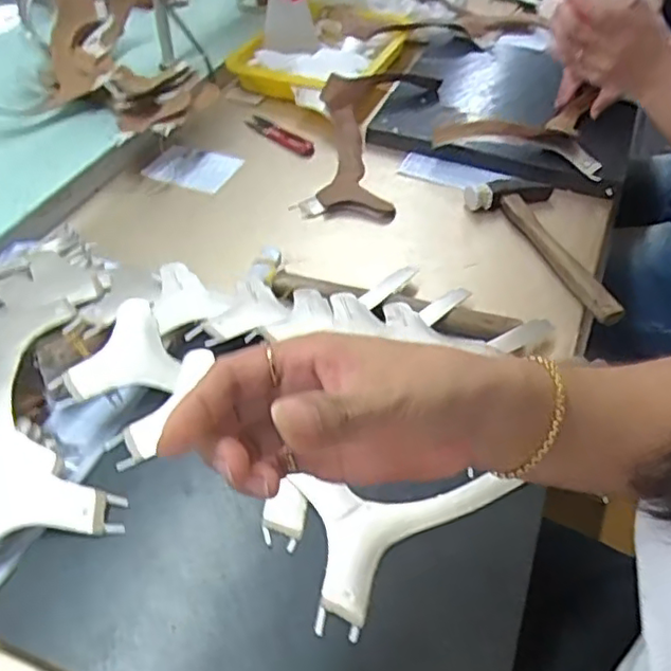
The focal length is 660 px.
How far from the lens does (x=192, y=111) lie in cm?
75.9

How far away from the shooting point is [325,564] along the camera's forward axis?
0.414m

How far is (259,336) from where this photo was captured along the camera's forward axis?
1.714 feet

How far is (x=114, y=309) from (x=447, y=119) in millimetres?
482

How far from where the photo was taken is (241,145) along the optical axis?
2.587 ft

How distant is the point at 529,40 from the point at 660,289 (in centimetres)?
45.6

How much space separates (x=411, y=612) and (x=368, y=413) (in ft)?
0.714

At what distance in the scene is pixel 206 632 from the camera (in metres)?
0.392

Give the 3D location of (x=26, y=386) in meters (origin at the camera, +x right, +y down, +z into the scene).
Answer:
(-0.244, 0.041, 0.524)

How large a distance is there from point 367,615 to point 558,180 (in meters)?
0.518

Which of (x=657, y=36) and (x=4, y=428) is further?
(x=657, y=36)

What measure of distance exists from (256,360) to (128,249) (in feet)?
1.602

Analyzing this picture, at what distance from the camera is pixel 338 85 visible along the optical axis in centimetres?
79.4

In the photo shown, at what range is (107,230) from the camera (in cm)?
69.7

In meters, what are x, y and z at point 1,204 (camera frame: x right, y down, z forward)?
(-0.363, -0.142, 0.719)

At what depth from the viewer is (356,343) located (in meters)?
0.277

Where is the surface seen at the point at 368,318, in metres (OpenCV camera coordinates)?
(0.029, -0.015, 0.568)

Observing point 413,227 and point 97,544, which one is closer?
point 97,544

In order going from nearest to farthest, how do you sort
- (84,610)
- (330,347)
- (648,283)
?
1. (330,347)
2. (84,610)
3. (648,283)

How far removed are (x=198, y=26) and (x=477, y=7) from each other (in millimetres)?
463

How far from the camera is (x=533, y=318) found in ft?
1.933

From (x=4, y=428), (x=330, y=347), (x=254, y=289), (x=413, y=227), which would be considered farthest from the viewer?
(x=413, y=227)

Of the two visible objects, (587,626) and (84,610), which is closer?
(84,610)
